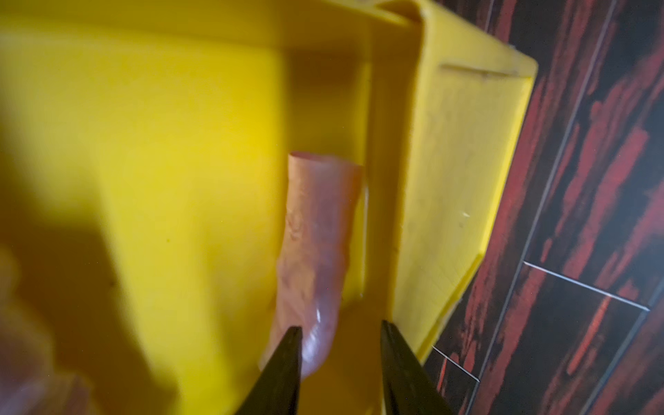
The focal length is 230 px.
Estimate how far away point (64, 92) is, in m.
0.063
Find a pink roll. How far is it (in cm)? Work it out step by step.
Position in the image: (319, 283)
Edge pixels: (277, 261), (346, 271)
Size in the image = √((346 − 277)² + (271 − 261)²) = 70 px
True size ≈ 3.5 cm
Depth = focal length × true size / size in the image = 230 × 3.5 / 70 = 11.5 cm
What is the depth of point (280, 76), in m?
0.101
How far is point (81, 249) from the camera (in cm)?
7.4
